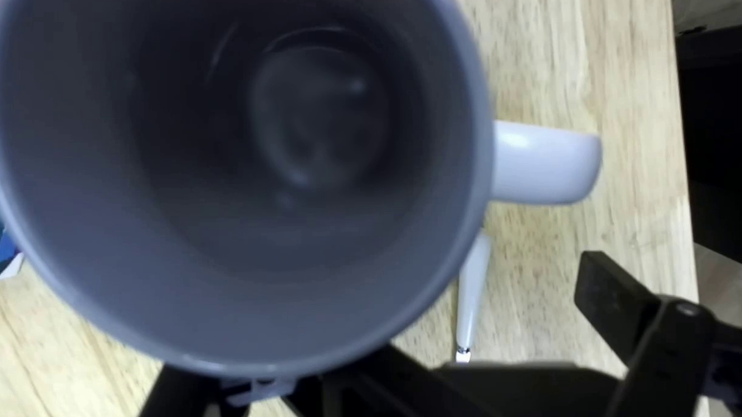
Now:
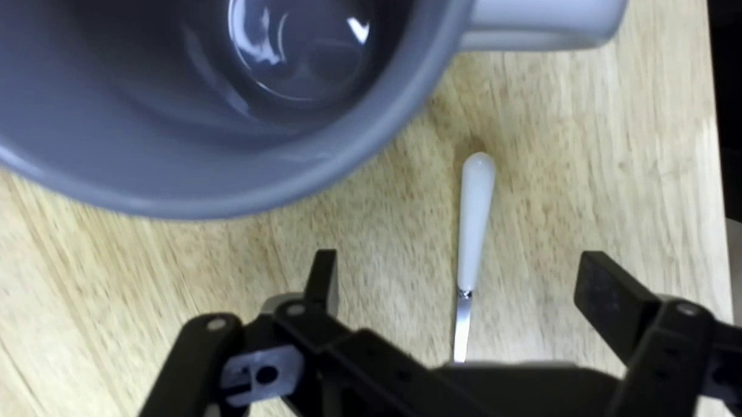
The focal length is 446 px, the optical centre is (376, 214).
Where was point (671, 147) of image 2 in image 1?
[648, 221]
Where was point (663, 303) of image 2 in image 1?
on the gripper
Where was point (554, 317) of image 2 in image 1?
hidden
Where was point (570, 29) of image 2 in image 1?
[553, 201]
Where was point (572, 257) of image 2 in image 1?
[560, 314]
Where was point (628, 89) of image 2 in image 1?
[610, 171]
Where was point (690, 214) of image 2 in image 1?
[666, 279]
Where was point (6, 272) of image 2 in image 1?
[42, 325]
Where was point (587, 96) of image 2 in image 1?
hidden
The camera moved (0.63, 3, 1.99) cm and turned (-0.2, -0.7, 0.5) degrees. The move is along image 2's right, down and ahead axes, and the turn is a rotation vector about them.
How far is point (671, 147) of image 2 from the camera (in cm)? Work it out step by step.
In image 1: (648, 221)
Lens distortion: small
Corrected for the turn = (648, 221) rotated by (0.2, 0.7, -0.5) degrees = (656, 217)
Parallax in y = 217 − 147 = 70 px
Pixels from centre = 217 − 214 = 3 px
Depth = (focal length × move down − pixels from centre × move ahead) / parallax = (446 × 3 − 3 × 1.99) / 70 = (1338 − 5.97) / 70 = 1332.03 / 70 = 19.0 cm
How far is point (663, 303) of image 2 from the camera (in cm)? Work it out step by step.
In image 1: it moves with the camera, so can't triangulate
Depth ≈ 12.0 cm
